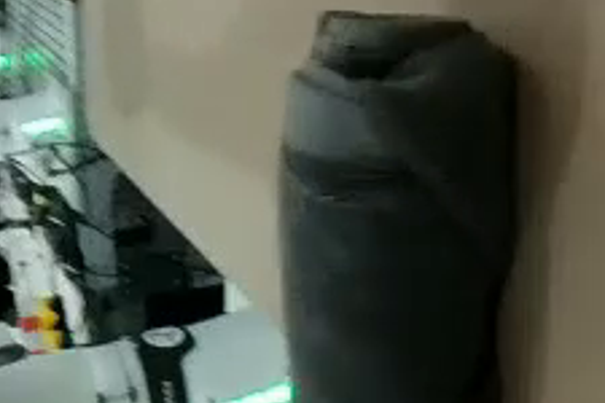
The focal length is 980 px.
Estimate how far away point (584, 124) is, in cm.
29.7
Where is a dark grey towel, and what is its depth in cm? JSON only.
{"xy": [396, 141], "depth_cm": 29.2}
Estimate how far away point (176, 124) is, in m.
0.698
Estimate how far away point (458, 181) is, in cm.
29.9
